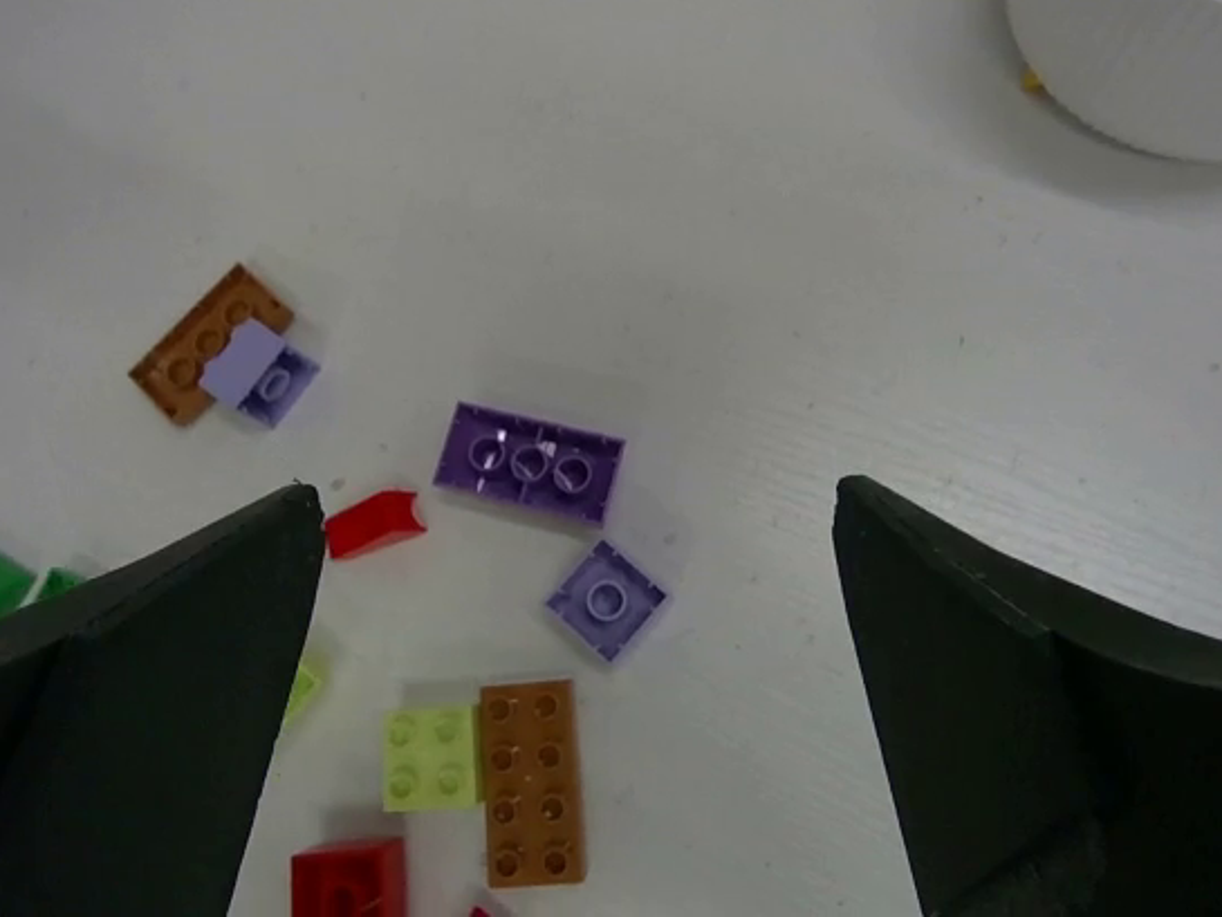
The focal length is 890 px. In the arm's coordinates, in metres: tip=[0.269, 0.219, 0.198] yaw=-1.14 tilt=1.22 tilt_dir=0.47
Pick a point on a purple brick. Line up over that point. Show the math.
Purple brick: pixel (525, 462)
Going straight down, the gripper lands at: (655, 601)
Offset right in the image ≈ -0.046 m
Offset up in the image ≈ 0.051 m
Image right, in the arm's axes = (cos(yaw), sin(yaw)) = (cos(-1.14), sin(-1.14)) = (0.418, -0.909)
Image up, in the arm's axes = (-sin(yaw), cos(yaw)) = (0.909, 0.418)
Move = offset right · image right + offset up · image up = -0.046 · (0.418, -0.909) + 0.051 · (0.909, 0.418) = (0.027, 0.063) m
New position = tip + move = (0.269, 0.219) + (0.027, 0.063) = (0.296, 0.282) m
Distance to move = √(0.027² + 0.063²) = 0.069 m
Already lined up (within 0.02 m)? 0.069 ≥ 0.02, so no
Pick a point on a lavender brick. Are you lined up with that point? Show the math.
Lavender brick: pixel (606, 601)
Going straight down, the gripper lands at: (655, 601)
Offset right in the image ≈ -0.016 m
Offset up in the image ≈ 0.001 m
Image right, in the arm's axes = (cos(yaw), sin(yaw)) = (cos(-1.14), sin(-1.14)) = (0.418, -0.909)
Image up, in the arm's axes = (-sin(yaw), cos(yaw)) = (0.909, 0.418)
Move = offset right · image right + offset up · image up = -0.016 · (0.418, -0.909) + 0.001 · (0.909, 0.418) = (-0.006, 0.015) m
New position = tip + move = (0.269, 0.219) + (-0.006, 0.015) = (0.263, 0.234) m
Distance to move = √((-0.006)² + 0.015²) = 0.016 m
Lined up (within 0.02 m)? 0.016 < 0.02, so yes
